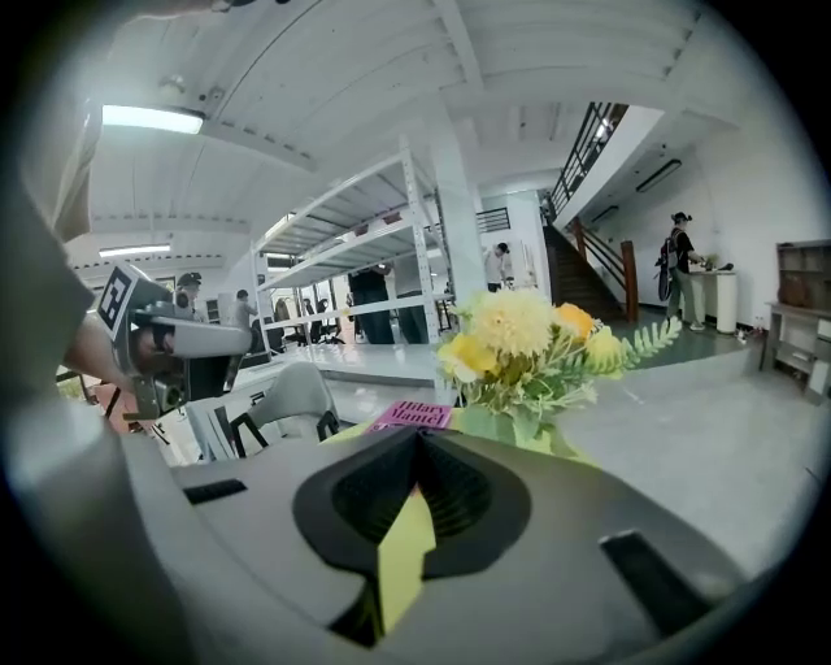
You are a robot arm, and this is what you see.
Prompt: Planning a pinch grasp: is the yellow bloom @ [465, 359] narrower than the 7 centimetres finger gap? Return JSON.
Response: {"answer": true}

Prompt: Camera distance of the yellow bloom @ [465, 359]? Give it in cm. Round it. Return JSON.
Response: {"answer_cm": 15}

